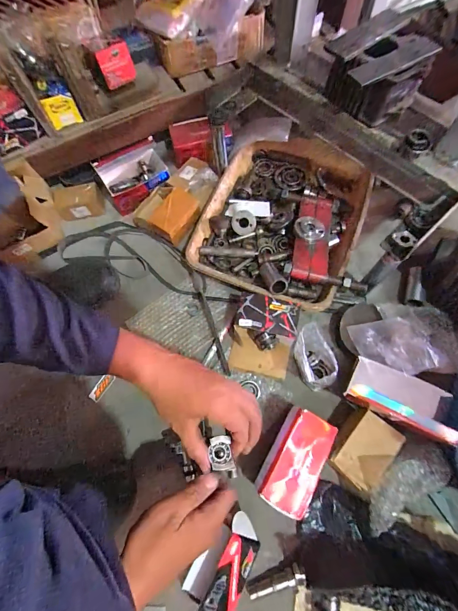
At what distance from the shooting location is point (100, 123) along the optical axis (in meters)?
0.593

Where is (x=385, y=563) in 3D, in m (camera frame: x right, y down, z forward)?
(0.200, 0.329, 0.384)

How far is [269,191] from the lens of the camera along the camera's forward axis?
639mm

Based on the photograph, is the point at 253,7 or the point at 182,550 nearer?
the point at 182,550

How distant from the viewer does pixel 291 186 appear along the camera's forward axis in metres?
0.634

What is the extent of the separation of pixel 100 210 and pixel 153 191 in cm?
12.0

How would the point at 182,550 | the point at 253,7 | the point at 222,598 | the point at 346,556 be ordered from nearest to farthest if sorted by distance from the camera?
the point at 182,550, the point at 222,598, the point at 346,556, the point at 253,7

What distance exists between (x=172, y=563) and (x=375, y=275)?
465 mm

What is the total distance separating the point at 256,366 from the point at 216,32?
0.633 m

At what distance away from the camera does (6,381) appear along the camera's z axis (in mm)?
484

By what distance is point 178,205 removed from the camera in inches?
22.75

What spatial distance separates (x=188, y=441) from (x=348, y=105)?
1.651ft

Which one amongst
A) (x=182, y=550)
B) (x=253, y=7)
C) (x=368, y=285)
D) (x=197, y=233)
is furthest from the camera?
(x=253, y=7)

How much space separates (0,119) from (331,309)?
0.656 meters

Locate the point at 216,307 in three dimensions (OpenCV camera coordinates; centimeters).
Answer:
(-2.3, 0.4, 55.8)

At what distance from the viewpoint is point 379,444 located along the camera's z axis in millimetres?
443

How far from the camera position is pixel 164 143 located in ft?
2.388

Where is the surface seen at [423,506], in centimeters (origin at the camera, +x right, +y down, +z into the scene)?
(28.2, 29.1, 43.5)

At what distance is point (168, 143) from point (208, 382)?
0.641 m

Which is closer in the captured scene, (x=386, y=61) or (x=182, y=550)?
(x=182, y=550)

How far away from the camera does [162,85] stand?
60.8 cm

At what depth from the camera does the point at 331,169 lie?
65.4cm

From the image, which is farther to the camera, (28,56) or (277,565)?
(28,56)
